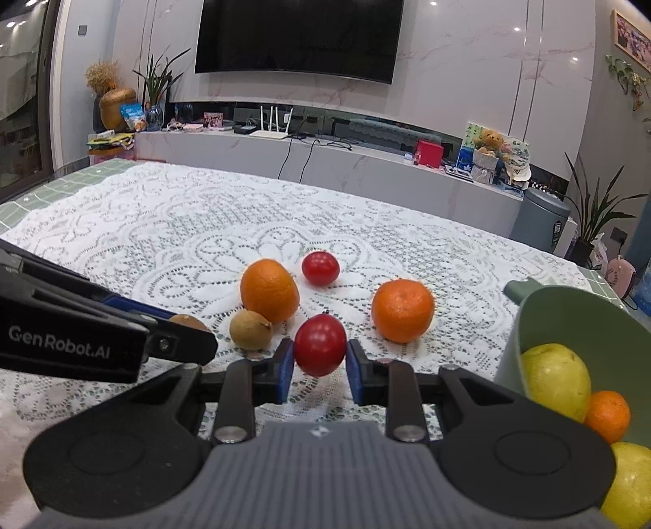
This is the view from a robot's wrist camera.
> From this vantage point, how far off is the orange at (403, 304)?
20.3 cm.
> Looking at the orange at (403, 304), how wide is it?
4.5 cm.
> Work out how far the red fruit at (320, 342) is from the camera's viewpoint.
14.0 cm.
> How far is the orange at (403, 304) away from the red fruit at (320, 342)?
8.5 cm.
